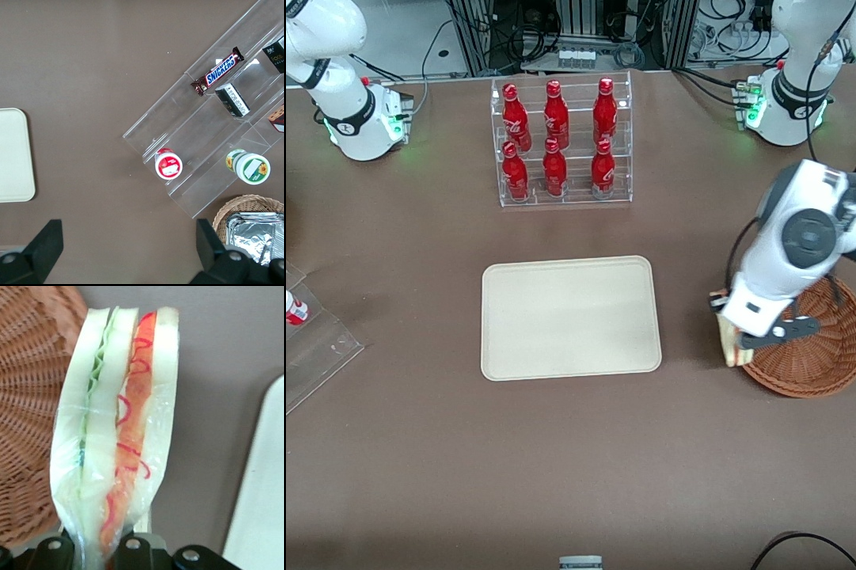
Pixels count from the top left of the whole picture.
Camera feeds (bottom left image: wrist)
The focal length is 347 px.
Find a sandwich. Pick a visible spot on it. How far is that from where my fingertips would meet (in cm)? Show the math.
Where the fingertips would meet: pixel (104, 517), depth ≈ 16.3 cm
Sandwich: pixel (117, 428), depth ≈ 13.6 cm
Ahead = object depth - fingertip depth = 13.6 - 16.3 = -2.7 cm
Right of the fingertips ≈ 0.7 cm
Down from the fingertips ≈ -4.4 cm
Total distance = sqrt(ahead^2 + right^2 + down^2) = sqrt((-2.7)^2 + 0.7^2 + (-4.4)^2) = 5.2 cm
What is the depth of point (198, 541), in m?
0.348
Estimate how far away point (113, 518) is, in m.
0.125
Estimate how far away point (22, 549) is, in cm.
36.1
